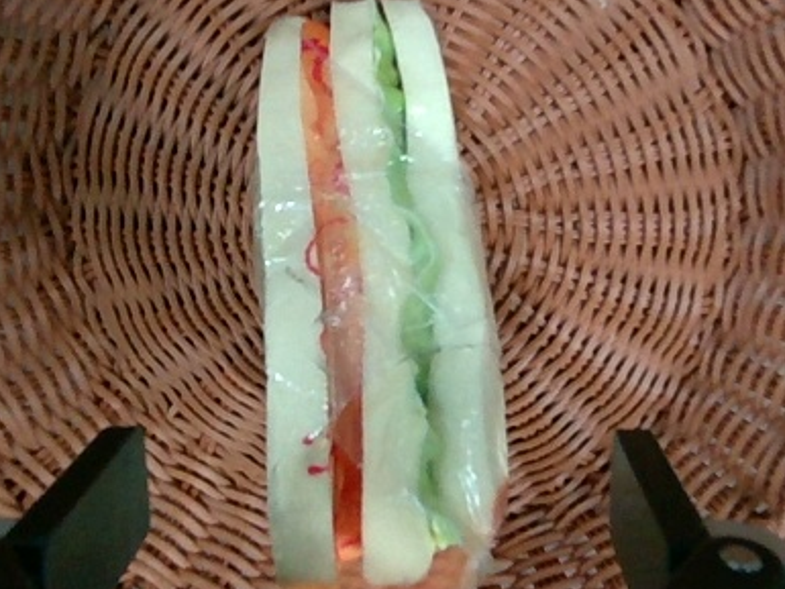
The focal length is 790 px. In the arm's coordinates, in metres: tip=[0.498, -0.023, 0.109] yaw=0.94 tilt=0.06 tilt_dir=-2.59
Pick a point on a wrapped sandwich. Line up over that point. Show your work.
Wrapped sandwich: at (374, 341)
Where the gripper would land: (388, 428)
Gap right in the picture ≈ -0.004 m
Gap up in the picture ≈ 0.016 m
Picture right, in the arm's axes = (cos(yaw), sin(yaw)) = (cos(0.94), sin(0.94)) = (0.590, 0.808)
Picture up, in the arm's axes = (-sin(yaw), cos(yaw)) = (-0.808, 0.590)
Move = gap right * picture right + gap up * picture up = -0.004 * (0.590, 0.808) + 0.016 * (-0.808, 0.590) = (-0.015, 0.006) m
New position = tip + move = (0.498, -0.023) + (-0.015, 0.006) = (0.483, -0.017) m
Length of the move = sqrt((-0.015)^2 + 0.006^2) = 0.016 m
Lined up before moving (within 0.02 m)? 0.016 < 0.02, so yes
